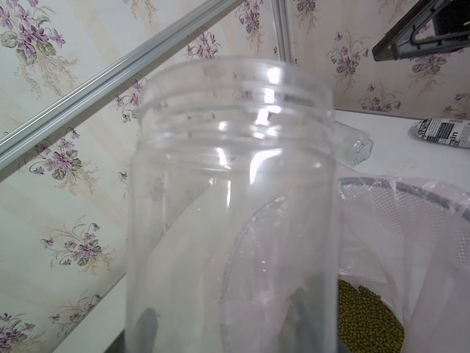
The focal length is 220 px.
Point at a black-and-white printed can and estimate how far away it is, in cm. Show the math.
Pixel: (461, 133)
Edges: (460, 147), (464, 120)
Span in pixels = sqrt((464 - 460)^2 + (147 - 120)^2) = 27 px
Real span ≈ 6.1 cm
Depth = focal length * real span / span in pixels = 220 * 6.1 / 27 = 49.7 cm
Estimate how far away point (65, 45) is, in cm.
41.8
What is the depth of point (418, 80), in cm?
63.4
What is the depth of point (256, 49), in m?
0.740
